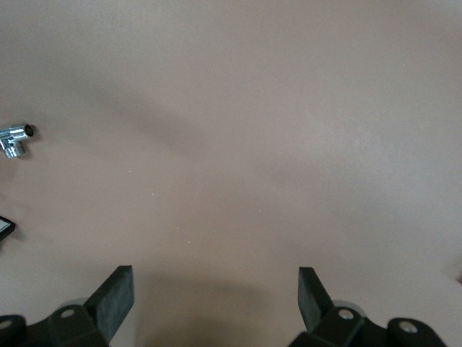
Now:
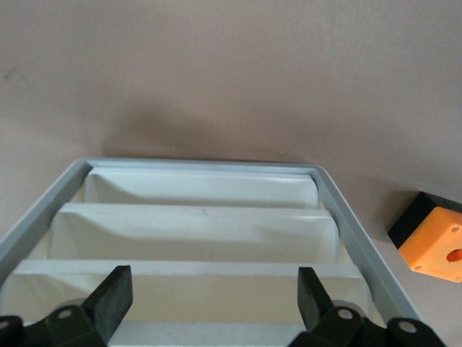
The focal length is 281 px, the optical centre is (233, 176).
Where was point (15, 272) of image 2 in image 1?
out of view
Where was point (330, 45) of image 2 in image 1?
hidden
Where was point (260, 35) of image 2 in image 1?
[264, 296]
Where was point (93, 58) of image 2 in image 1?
[157, 297]
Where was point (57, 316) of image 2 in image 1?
on the gripper
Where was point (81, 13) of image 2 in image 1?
[158, 276]
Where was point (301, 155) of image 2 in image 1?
out of view
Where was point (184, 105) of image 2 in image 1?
[210, 326]
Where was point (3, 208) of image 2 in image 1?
out of view
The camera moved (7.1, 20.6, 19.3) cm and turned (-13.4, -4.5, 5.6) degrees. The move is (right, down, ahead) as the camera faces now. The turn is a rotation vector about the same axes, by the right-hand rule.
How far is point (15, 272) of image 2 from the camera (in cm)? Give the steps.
In image 1: out of view, so can't triangulate
Depth ≈ 19.0 cm
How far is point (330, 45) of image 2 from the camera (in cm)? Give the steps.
In image 1: hidden, so can't triangulate
Depth ≈ 26.5 cm
